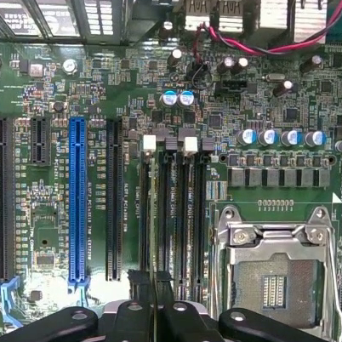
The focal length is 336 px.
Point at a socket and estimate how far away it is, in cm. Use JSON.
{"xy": [275, 280], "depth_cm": 19.7}
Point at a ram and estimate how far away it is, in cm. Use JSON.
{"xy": [154, 225], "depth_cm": 19.0}
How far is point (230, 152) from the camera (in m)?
0.20
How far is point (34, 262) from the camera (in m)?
0.19
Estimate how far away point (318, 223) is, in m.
0.20
